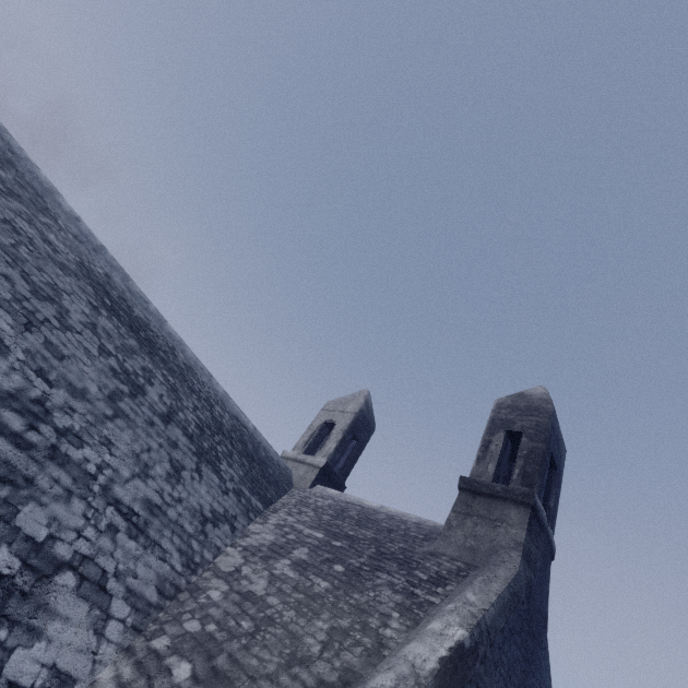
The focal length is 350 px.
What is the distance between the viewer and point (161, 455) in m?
5.36

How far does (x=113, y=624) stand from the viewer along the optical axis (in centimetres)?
346

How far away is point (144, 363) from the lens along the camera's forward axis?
6335 mm

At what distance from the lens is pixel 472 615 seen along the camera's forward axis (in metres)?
4.02

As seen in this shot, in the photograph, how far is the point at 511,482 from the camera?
21.5ft

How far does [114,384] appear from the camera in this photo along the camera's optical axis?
17.2 ft

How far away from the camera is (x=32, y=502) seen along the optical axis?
334 centimetres

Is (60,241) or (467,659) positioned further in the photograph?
(60,241)

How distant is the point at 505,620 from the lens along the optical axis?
14.5 feet

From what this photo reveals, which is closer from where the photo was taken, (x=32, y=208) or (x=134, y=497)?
(x=134, y=497)

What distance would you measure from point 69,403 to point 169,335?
366 cm

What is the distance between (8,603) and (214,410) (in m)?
5.12

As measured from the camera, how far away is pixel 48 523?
11.1 feet

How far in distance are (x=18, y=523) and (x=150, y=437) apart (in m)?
2.21

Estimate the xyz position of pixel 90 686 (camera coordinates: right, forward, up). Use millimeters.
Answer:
(-2193, 3006, -2958)

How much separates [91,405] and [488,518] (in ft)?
21.1

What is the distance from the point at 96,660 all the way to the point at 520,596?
16.9 feet

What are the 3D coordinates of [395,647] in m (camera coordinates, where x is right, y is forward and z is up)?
(0.54, 3.67, -3.18)

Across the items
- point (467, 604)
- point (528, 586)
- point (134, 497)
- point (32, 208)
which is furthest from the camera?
point (32, 208)

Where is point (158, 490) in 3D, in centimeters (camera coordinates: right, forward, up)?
(-263, 495, -209)

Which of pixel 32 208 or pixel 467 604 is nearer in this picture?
pixel 467 604

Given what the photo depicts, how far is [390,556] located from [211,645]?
3.03 metres

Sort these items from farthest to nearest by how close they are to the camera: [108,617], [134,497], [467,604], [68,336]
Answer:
[68,336] → [134,497] → [467,604] → [108,617]
